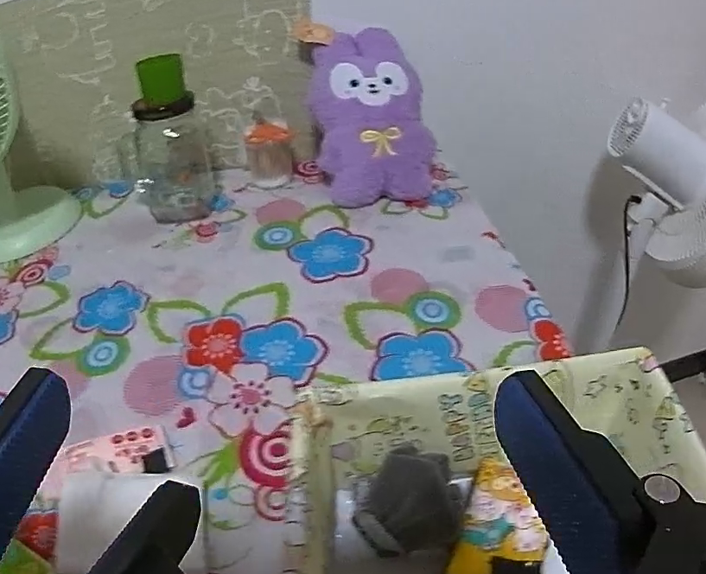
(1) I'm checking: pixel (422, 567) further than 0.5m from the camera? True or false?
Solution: false
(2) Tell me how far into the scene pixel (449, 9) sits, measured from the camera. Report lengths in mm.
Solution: 620mm
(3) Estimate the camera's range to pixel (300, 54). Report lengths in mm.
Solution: 626mm
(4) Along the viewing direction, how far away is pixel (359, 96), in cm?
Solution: 56.8cm
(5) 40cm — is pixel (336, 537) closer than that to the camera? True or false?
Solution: true
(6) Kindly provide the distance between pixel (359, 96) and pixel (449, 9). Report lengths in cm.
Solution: 19.7cm
